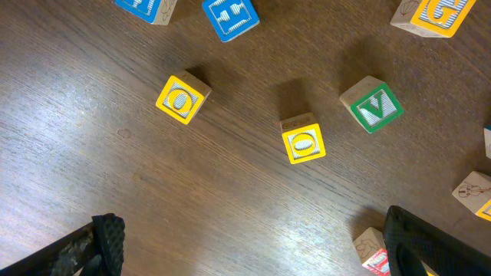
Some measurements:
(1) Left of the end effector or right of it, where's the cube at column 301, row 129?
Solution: Right
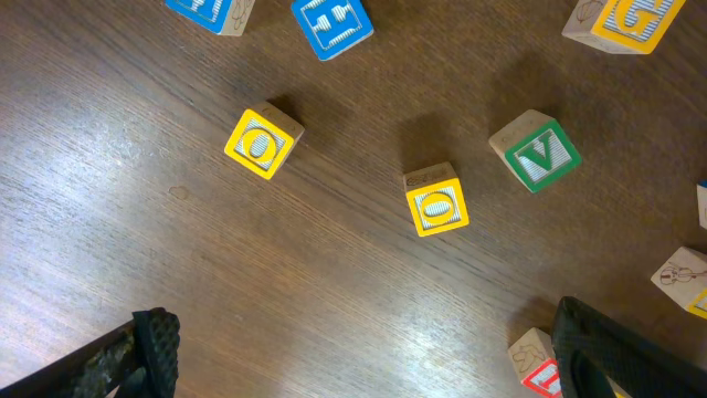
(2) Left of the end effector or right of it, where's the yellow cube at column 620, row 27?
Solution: Right
